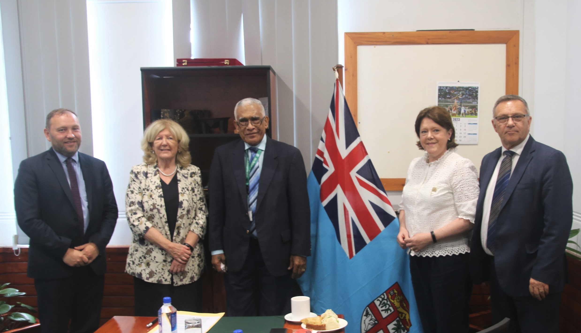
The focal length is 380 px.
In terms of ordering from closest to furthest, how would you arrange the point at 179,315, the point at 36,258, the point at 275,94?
the point at 179,315 < the point at 36,258 < the point at 275,94

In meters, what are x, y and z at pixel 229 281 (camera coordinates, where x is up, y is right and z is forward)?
(-0.66, -0.35, 2.20)

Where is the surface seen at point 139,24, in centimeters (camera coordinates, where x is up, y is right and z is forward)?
(110, -117, 297)

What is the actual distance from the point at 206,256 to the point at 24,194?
1136mm

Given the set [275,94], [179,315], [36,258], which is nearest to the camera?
[179,315]

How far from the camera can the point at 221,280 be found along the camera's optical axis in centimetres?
272

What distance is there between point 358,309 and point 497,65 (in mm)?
2002

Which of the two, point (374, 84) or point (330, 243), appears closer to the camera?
point (330, 243)

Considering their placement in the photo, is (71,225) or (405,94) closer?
(71,225)

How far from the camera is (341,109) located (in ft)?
8.26

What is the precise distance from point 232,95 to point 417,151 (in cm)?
147

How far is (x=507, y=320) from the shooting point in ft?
3.57

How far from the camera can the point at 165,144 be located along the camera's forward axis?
2.29m

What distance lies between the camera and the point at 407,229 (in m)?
2.19

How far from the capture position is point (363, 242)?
238 centimetres

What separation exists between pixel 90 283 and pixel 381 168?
2.08m

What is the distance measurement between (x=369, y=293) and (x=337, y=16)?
1931 millimetres

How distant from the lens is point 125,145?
3.01m

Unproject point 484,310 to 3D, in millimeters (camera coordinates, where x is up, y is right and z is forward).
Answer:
(-1062, 1431, 2834)

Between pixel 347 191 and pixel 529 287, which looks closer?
pixel 529 287

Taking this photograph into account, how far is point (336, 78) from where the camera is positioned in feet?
8.86

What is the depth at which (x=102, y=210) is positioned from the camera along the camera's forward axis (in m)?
2.37

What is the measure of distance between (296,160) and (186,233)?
2.55 feet
